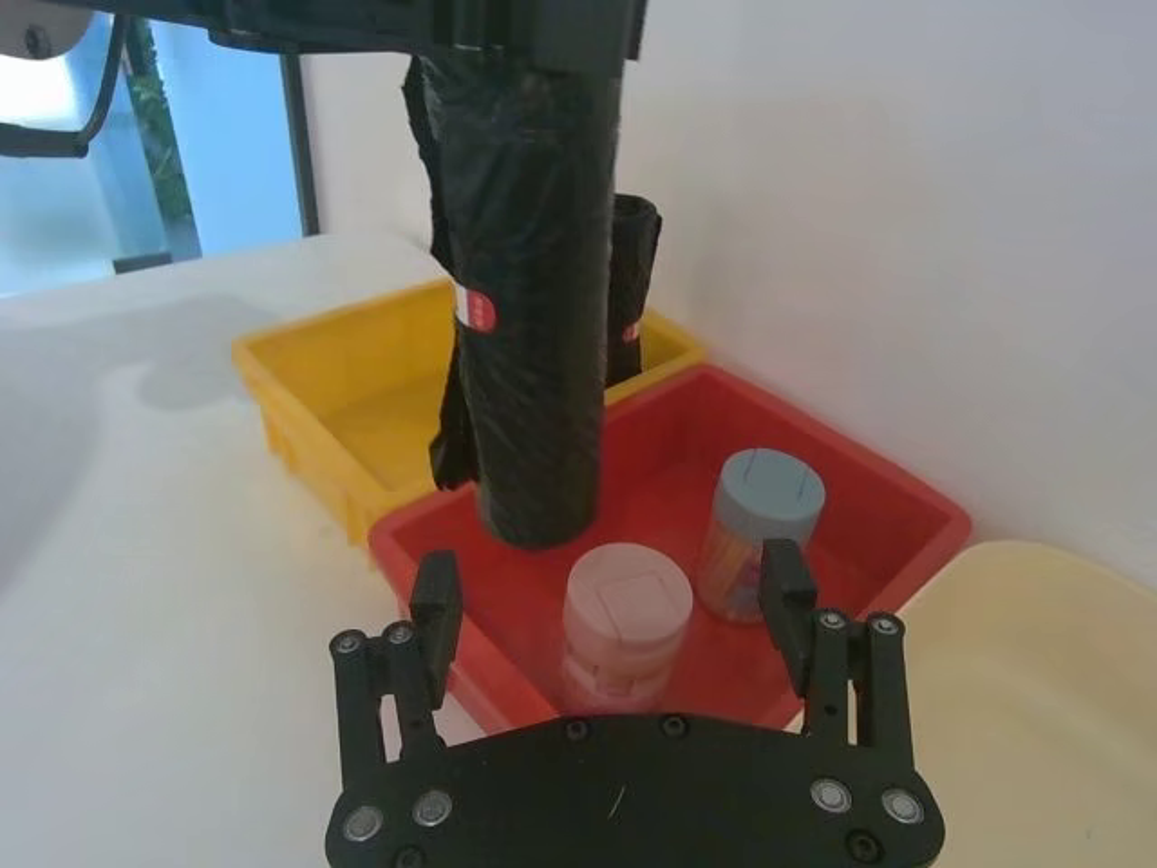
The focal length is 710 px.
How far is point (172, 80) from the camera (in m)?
1.29
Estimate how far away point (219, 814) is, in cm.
28.2
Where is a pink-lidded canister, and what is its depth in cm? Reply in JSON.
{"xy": [628, 595], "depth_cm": 27.3}
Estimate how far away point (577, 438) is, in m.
0.21
